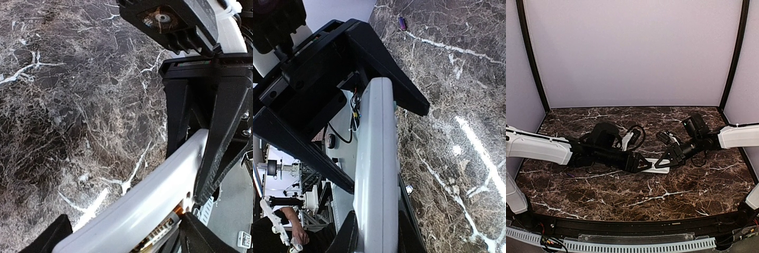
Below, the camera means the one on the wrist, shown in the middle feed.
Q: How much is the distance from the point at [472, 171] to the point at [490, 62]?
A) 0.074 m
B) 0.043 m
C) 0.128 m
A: C) 0.128 m
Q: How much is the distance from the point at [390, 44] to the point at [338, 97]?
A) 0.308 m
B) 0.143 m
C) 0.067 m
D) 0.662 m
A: A) 0.308 m
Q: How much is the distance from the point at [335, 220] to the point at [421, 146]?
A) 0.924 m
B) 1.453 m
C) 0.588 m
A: C) 0.588 m
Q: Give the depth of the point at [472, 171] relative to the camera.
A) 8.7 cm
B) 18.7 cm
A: B) 18.7 cm
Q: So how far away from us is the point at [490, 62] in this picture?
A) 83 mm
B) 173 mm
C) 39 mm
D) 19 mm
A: B) 173 mm
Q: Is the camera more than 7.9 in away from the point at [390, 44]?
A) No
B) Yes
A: B) Yes
